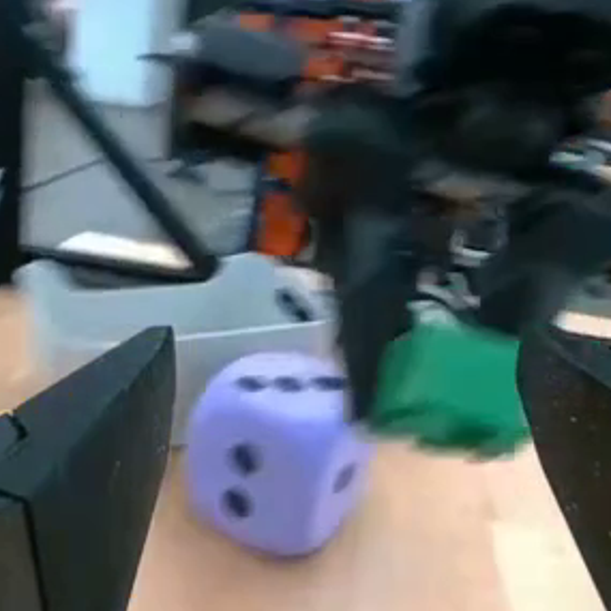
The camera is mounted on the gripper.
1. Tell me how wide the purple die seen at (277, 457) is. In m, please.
roughly 0.098 metres
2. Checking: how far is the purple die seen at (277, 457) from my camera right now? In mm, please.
Maybe 338 millimetres.
